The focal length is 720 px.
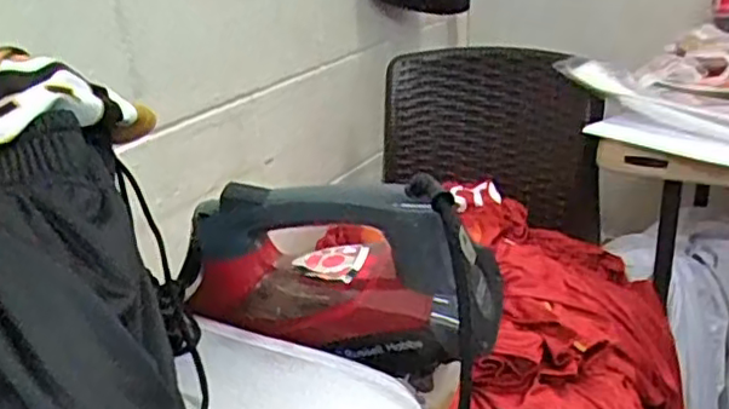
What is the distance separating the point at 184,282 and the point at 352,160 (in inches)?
27.45

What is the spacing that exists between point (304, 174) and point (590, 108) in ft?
1.513

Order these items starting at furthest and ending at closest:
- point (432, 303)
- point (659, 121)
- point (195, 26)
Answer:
point (659, 121) → point (195, 26) → point (432, 303)

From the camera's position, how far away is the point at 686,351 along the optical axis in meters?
1.112

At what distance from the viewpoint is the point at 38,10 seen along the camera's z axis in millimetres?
740

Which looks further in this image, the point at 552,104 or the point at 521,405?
the point at 552,104

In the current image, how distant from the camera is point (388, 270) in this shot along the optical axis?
1.769 ft

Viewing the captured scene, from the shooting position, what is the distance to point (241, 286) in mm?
574

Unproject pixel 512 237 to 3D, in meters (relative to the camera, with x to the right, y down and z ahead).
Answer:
(0.225, 0.051, 1.098)

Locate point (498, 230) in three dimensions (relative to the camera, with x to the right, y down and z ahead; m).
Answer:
(0.199, 0.039, 1.074)

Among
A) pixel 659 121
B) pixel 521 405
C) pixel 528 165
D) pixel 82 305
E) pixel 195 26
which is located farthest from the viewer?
pixel 528 165

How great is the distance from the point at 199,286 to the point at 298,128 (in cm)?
58.0

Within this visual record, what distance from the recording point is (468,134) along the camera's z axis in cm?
123.9

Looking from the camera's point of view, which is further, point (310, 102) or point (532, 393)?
point (310, 102)

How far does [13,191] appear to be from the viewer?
0.320 metres

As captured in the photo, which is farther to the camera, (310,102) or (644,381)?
(310,102)

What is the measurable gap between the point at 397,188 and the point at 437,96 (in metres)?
0.173

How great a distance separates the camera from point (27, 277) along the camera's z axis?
0.285m

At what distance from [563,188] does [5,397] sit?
1256 mm

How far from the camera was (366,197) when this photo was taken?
53.3 centimetres

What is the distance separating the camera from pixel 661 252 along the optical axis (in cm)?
99.4

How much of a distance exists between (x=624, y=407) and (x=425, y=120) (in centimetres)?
56.5

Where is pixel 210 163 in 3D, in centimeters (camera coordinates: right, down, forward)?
(-20.7, -5.4, 97.2)
